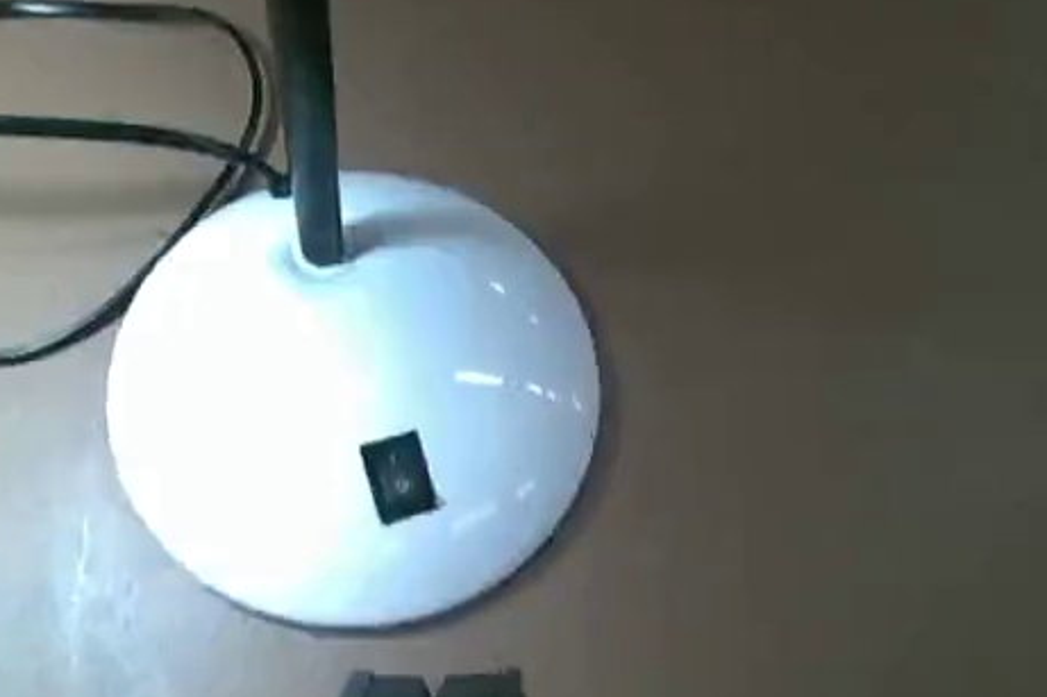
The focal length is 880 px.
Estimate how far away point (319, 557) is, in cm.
23.6
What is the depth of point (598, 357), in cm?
27.2
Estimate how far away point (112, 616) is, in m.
0.23
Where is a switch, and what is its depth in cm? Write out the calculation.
Position in the image: (398, 477)
Endpoints: (388, 439), (410, 515)
Size in the image = sqrt((410 - 388)^2 + (515 - 439)^2) = 79 px
True size ≈ 2.2 cm
Depth = focal length * true size / size in the image = 880 * 2.2 / 79 = 24.5 cm
